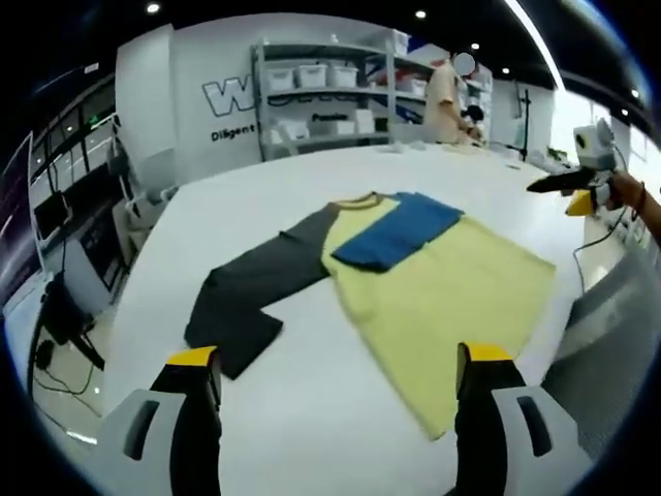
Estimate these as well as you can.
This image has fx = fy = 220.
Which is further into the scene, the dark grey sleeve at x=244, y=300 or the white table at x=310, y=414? dark grey sleeve
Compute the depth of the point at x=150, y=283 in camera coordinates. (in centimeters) 28.9
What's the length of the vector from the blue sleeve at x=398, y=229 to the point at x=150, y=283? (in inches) 18.3
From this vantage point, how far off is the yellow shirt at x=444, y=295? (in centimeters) 24.8
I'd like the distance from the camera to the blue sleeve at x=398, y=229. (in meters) 0.372
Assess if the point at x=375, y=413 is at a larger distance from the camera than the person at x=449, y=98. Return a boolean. false
